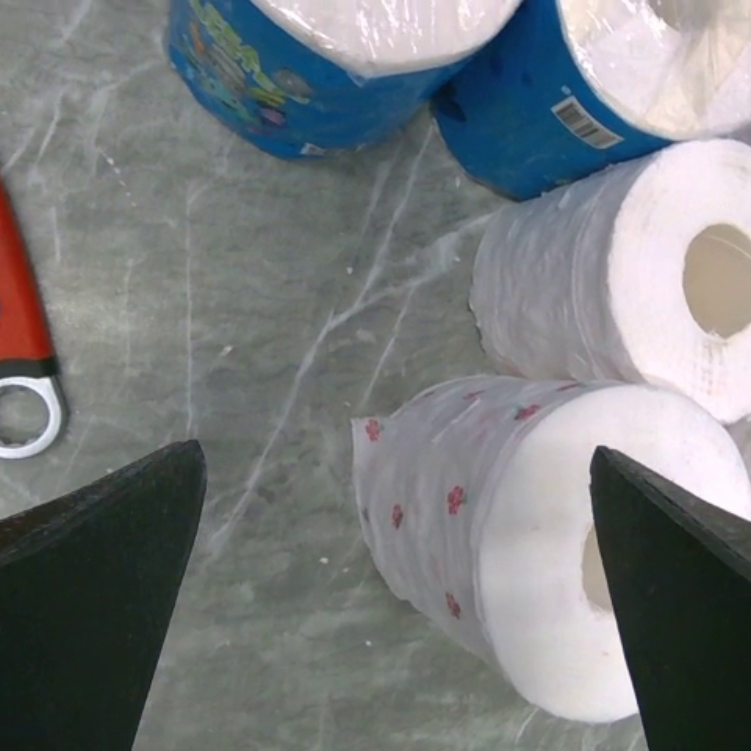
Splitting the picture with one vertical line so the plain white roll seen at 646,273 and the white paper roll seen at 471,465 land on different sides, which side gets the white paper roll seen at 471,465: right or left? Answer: left
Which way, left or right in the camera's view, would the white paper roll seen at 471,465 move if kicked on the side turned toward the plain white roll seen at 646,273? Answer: left
